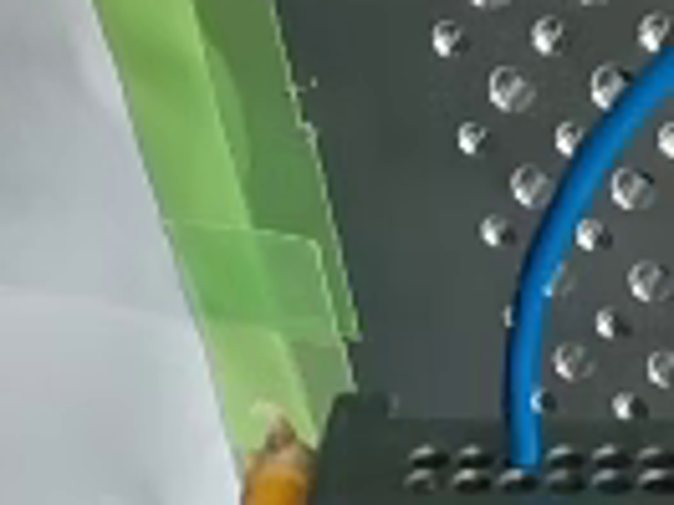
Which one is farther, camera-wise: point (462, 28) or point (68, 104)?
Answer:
point (68, 104)
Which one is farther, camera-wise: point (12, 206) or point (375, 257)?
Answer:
point (12, 206)
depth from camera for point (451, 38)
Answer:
0.278 metres
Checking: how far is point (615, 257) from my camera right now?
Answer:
0.282 metres
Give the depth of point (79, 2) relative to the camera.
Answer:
0.318 metres
